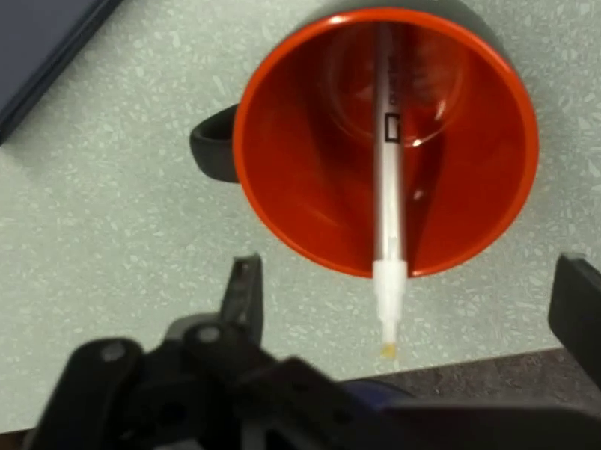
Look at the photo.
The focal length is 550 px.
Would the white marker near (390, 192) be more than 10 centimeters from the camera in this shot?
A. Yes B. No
A.
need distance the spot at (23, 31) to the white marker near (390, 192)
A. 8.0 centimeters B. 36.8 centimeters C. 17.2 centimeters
C.
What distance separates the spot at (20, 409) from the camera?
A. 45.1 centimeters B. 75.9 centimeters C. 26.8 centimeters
A.
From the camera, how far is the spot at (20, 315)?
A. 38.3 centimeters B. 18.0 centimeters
A.
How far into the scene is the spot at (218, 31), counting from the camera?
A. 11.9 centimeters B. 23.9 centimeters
B.
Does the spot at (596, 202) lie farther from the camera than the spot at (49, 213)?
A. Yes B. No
B.
